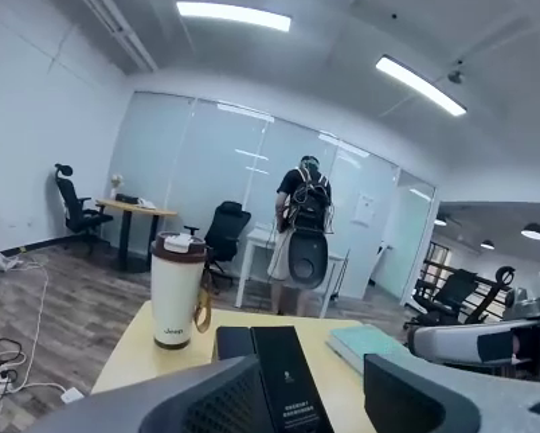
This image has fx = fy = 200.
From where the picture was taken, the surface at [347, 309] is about 7.8 ft away.
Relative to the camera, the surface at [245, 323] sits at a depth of 1.5 ft.
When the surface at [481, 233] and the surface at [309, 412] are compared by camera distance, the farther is the surface at [481, 233].
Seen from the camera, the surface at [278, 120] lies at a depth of 9.8 ft.
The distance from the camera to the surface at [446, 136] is 8.2 ft.
